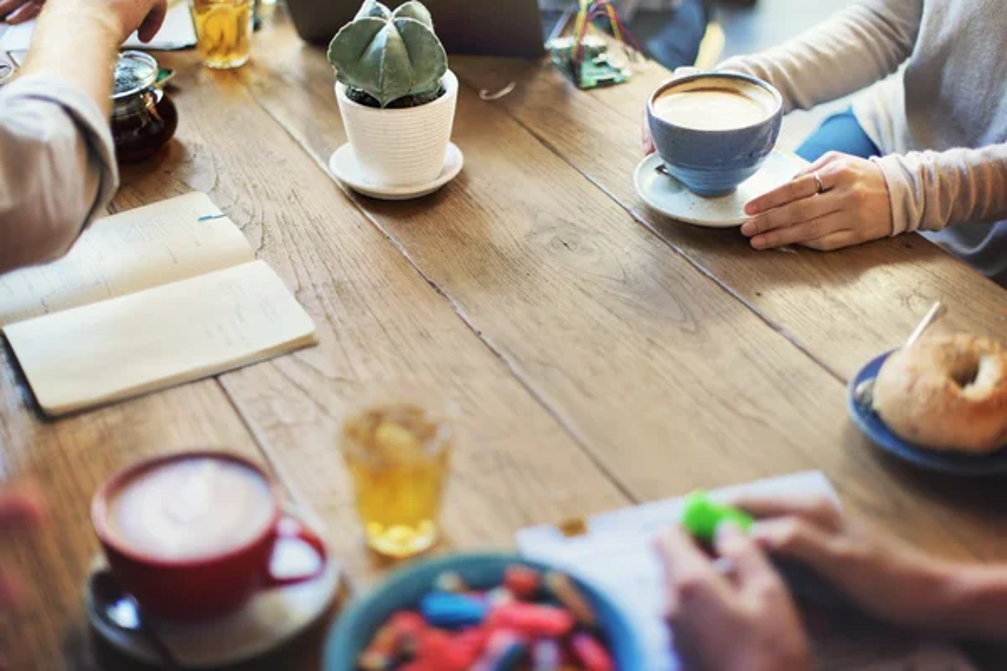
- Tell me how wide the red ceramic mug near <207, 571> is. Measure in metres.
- Something like 0.100 m.
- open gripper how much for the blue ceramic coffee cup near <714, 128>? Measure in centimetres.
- Just about 11.1 cm.
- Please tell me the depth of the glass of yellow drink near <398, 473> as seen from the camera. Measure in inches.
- The glass of yellow drink near <398, 473> sits about 39.8 in away.
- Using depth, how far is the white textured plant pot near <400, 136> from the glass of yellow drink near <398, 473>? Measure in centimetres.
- Somewhere around 45.4 cm.
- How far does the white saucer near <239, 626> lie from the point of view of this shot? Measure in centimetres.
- Somewhere near 99.0 cm.
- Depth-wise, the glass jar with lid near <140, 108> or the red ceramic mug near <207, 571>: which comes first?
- Closer: the red ceramic mug
